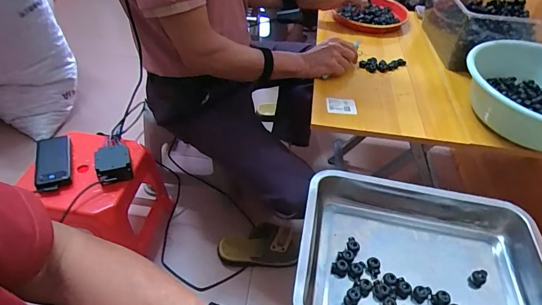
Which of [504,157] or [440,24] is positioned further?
[504,157]

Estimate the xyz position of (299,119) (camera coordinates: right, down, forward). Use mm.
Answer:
(98, -114, 1258)

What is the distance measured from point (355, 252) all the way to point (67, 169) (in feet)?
2.266

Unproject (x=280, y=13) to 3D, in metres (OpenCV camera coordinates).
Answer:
(0.026, -0.382, 1.009)

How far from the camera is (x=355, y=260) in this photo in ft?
1.624

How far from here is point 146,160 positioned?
3.422 feet

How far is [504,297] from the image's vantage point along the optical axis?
1.577 feet

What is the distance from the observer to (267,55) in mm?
768

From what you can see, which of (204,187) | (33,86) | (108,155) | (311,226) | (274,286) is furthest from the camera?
(33,86)

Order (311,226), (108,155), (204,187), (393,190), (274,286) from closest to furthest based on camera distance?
(311,226) < (393,190) < (108,155) < (274,286) < (204,187)

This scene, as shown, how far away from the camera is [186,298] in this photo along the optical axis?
36.1cm

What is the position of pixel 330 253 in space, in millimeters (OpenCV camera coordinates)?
(81, 136, 498)

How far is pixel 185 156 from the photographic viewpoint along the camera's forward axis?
131.0 centimetres

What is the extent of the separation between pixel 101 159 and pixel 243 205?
44.9 centimetres

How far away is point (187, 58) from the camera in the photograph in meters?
0.731

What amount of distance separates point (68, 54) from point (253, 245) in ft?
3.183

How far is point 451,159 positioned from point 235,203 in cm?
91.0

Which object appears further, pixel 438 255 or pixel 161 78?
pixel 161 78

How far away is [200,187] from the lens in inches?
44.31

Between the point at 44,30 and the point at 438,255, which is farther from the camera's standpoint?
the point at 44,30

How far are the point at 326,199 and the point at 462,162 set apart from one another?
1121 mm

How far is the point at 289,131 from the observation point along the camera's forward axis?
129.0 cm

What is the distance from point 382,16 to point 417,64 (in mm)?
178
